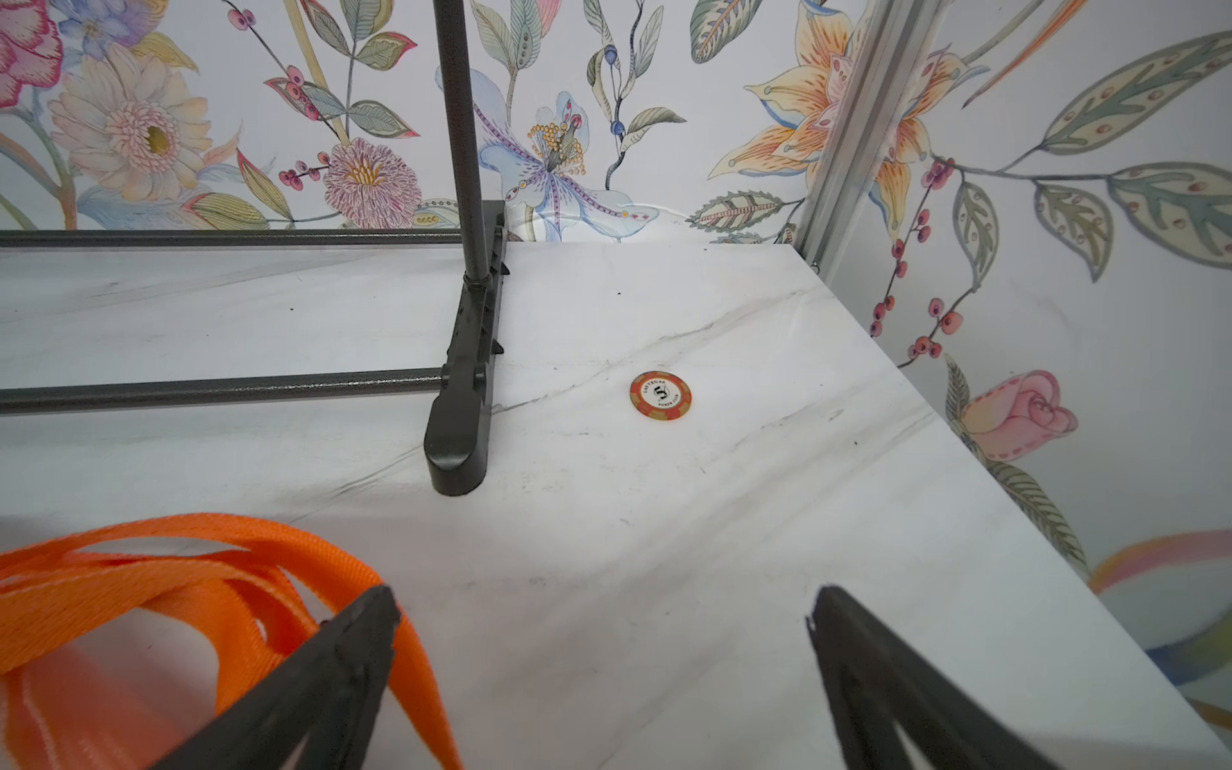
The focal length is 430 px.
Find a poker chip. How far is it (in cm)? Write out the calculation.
Location: (661, 394)
Edges: (630, 389), (691, 401)
Apparent size = √((691 − 630)² + (401 − 389)²) = 62 px
Real size ≈ 4.0 cm
Distance from the camera = focal length × real size ÷ apparent size = 430 × 4.0 ÷ 62 = 27.7 cm
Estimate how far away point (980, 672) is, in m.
0.17
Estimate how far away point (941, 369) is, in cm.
34.1
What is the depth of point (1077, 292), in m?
0.25
